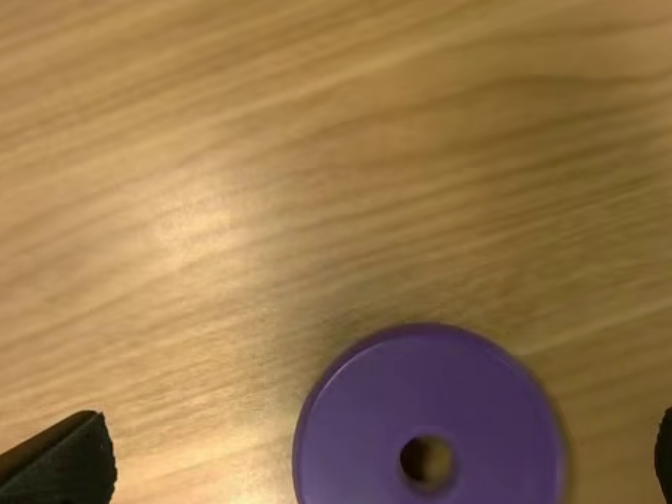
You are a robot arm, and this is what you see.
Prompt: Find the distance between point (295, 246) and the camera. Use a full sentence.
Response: The camera sees point (295, 246) at a depth of 7.4 in.

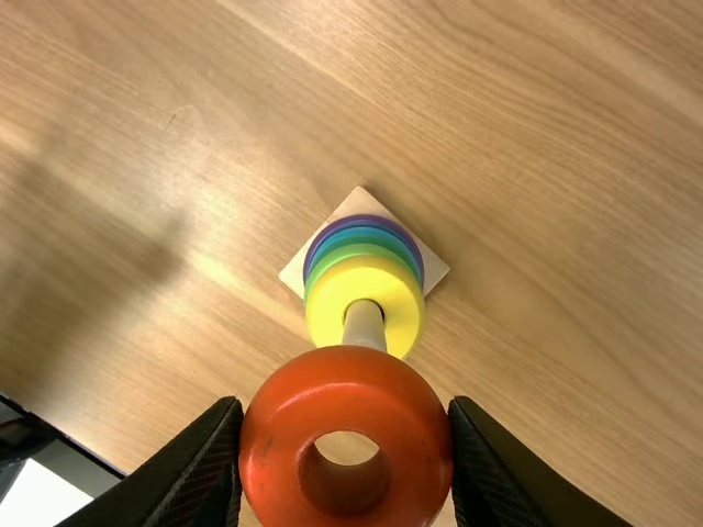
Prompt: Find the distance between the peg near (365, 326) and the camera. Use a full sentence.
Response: The camera sees the peg near (365, 326) at a depth of 5.5 in.

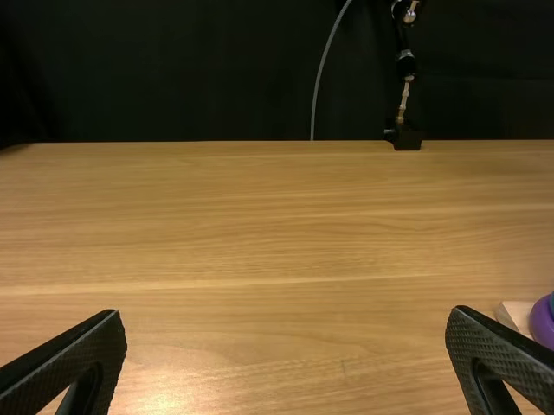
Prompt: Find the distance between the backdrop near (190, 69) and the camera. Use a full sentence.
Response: The camera sees the backdrop near (190, 69) at a depth of 24.5 in.

